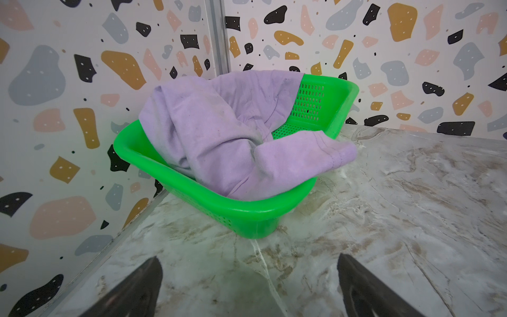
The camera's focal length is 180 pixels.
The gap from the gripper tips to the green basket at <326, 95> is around 36.9 centimeters.
